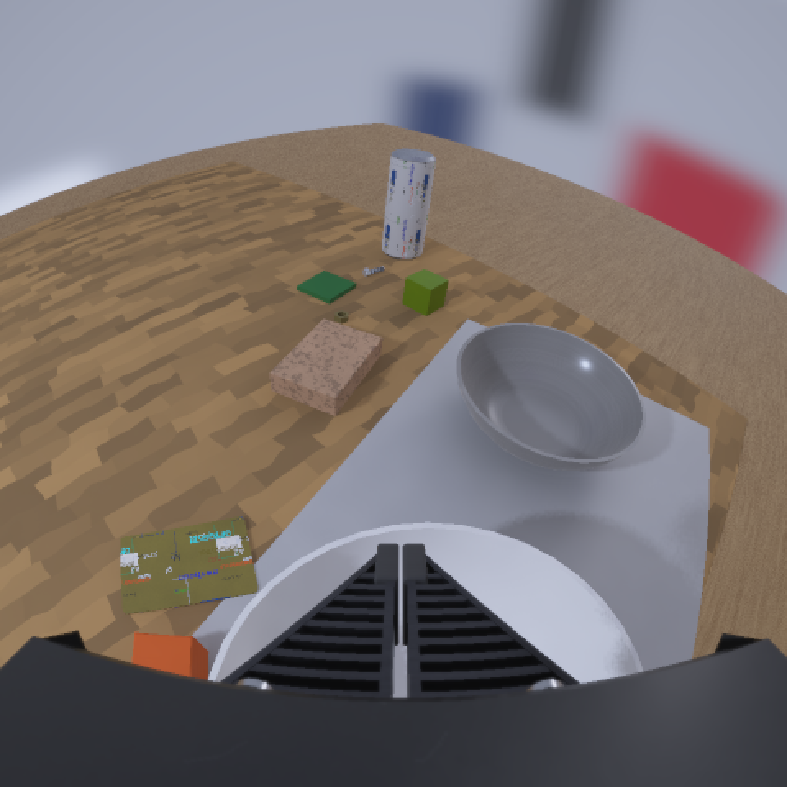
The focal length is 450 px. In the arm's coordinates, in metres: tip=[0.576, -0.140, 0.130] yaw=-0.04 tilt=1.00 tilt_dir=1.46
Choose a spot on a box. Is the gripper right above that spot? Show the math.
Box: pixel (327, 366)
Spot straight below the gripper: (369, 680)
Gap right in the picture ~ -0.046 m
Gap up in the picture ~ 0.229 m
Picture right, in the arm's axes = (cos(yaw), sin(yaw)) = (cos(-0.04), sin(-0.04)) = (0.999, -0.040)
Picture up, in the arm's axes = (-sin(yaw), cos(yaw)) = (0.040, 0.999)
Move = gap right * picture right + gap up * picture up = -0.046 * (0.999, -0.040) + 0.229 * (0.040, 0.999) = (-0.037, 0.231) m
Target = tip + move = (0.576, -0.140) + (-0.037, 0.231) = (0.539, 0.091) m
Length of the move = sqrt((-0.037)**2 + 0.231**2) = 0.234 m
Lined up (within 0.02 m)? 0.234 >= 0.02, so no
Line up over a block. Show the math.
Block: pixel (171, 655)
Spot straight below the gripper: (369, 680)
Gap right in the picture ~ -0.098 m
Gap up in the picture ~ -0.006 m, ignoring height (the point only appears above the landing spot because of the viewpoint)
Picture right, in the arm's axes = (cos(yaw), sin(yaw)) = (cos(-0.04), sin(-0.04)) = (0.999, -0.040)
Picture up, in the arm's axes = (-sin(yaw), cos(yaw)) = (0.040, 0.999)
Move = gap right * picture right + gap up * picture up = -0.098 * (0.999, -0.040) + (-0.006) * (0.040, 0.999) = (-0.098, -0.002) m
Target = tip + move = (0.576, -0.140) + (-0.098, -0.002) = (0.478, -0.142) m
Length of the move = sqrt((-0.098)**2 + (-0.002)**2) = 0.098 m
Lined up before moving (within 0.02 m)? 0.098 >= 0.02, so no
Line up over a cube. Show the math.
Cube: pixel (425, 292)
Spot straight below the gripper: (369, 680)
Gap right in the picture ~ 0.036 m
Gap up in the picture ~ 0.350 m
Picture right, in the arm's axes = (cos(yaw), sin(yaw)) = (cos(-0.04), sin(-0.04)) = (0.999, -0.040)
Picture up, in the arm's axes = (-sin(yaw), cos(yaw)) = (0.040, 0.999)
Move = gap right * picture right + gap up * picture up = 0.036 * (0.999, -0.040) + 0.350 * (0.040, 0.999) = (0.050, 0.348) m
Target = tip + move = (0.576, -0.140) + (0.050, 0.348) = (0.626, 0.208) m
Length of the move = sqrt(0.050**2 + 0.348**2) = 0.352 m
Lined up before moving (within 0.02 m)? 0.352 >= 0.02, so no
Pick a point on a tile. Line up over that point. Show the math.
Tile: pixel (327, 287)
Spot straight below the gripper: (369, 680)
Gap right in the picture ~ -0.066 m
Gap up in the picture ~ 0.378 m
Picture right, in the arm's axes = (cos(yaw), sin(yaw)) = (cos(-0.04), sin(-0.04)) = (0.999, -0.040)
Picture up, in the arm's axes = (-sin(yaw), cos(yaw)) = (0.040, 0.999)
Move = gap right * picture right + gap up * picture up = -0.066 * (0.999, -0.040) + 0.378 * (0.040, 0.999) = (-0.051, 0.380) m
Target = tip + move = (0.576, -0.140) + (-0.051, 0.380) = (0.525, 0.240) m
Length of the move = sqrt((-0.051)**2 + 0.380**2) = 0.383 m
Lined up before moving (within 0.02 m)? 0.383 >= 0.02, so no
